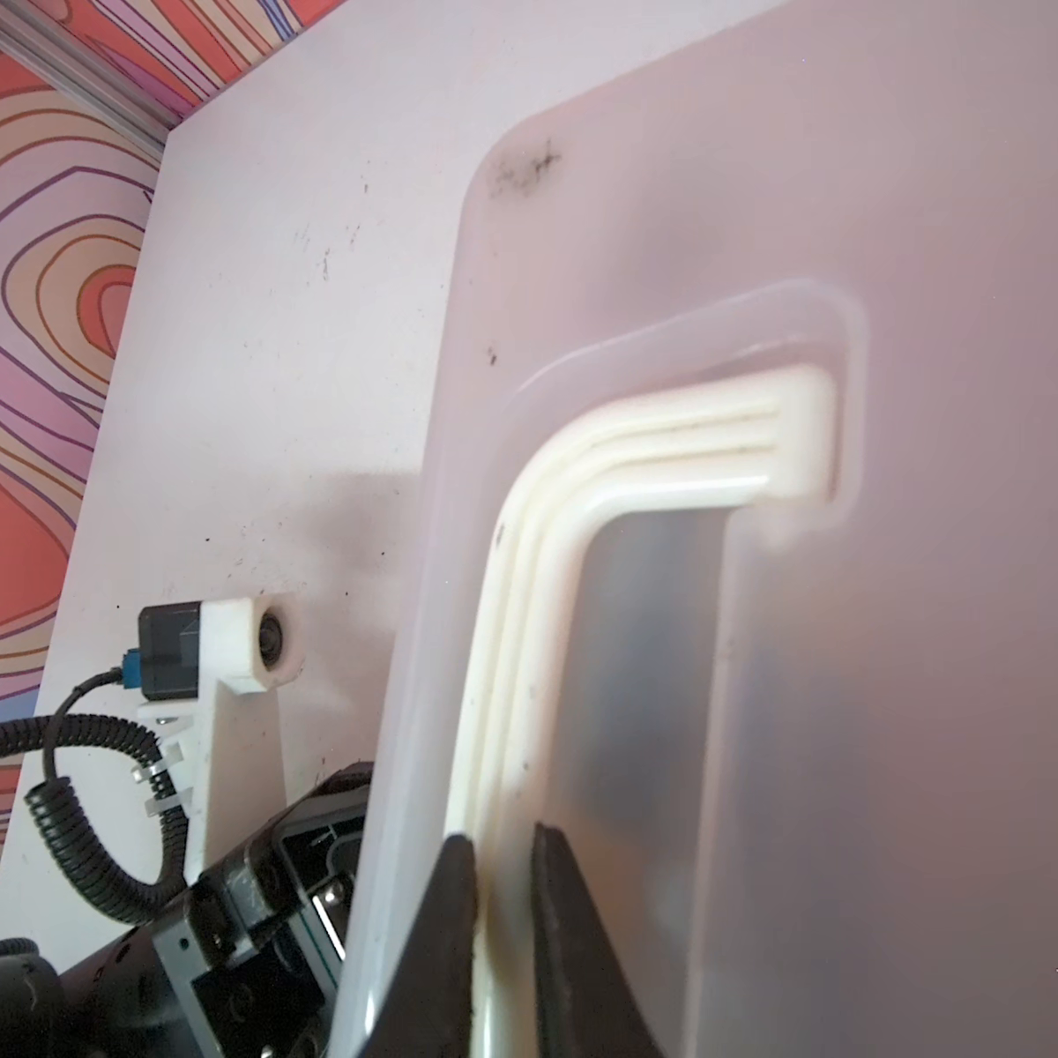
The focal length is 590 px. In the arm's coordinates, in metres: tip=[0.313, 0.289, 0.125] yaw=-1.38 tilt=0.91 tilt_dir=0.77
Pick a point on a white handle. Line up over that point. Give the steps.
White handle: pixel (598, 459)
Going straight down, the gripper lands at: (489, 865)
Gap right in the picture ≈ 0.022 m
Gap up in the picture ≈ 0.060 m
Picture right, in the arm's axes = (cos(yaw), sin(yaw)) = (cos(-1.38), sin(-1.38)) = (0.190, -0.982)
Picture up, in the arm's axes = (-sin(yaw), cos(yaw)) = (0.982, 0.190)
Move = gap right * picture right + gap up * picture up = 0.022 * (0.190, -0.982) + 0.060 * (0.982, 0.190) = (0.063, -0.010) m
Target = tip + move = (0.313, 0.289) + (0.063, -0.010) = (0.376, 0.279) m
Length of the move = sqrt(0.063^2 + (-0.010)^2) = 0.064 m
Lined up before the move (within 0.02 m)? 0.064 >= 0.02, so no
